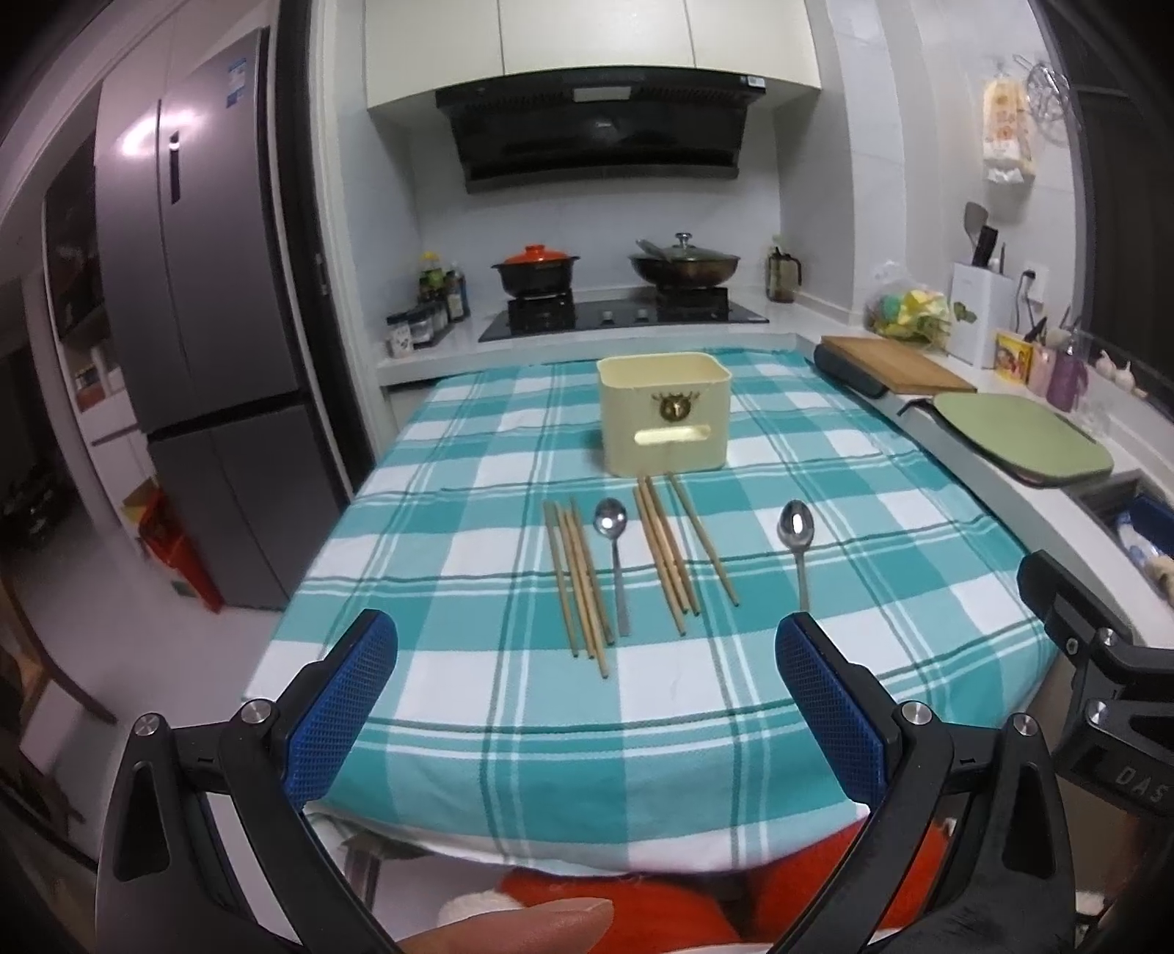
With pixel x increasing to the right, is the image centre's x minus the fridge at x=213, y=359's x-coordinate negative or positive?
Positive.
A puck slides from the fridge at x=213, y=359 horizontally toward the left border of the image. Will it go over the image's central vertical line?
No.
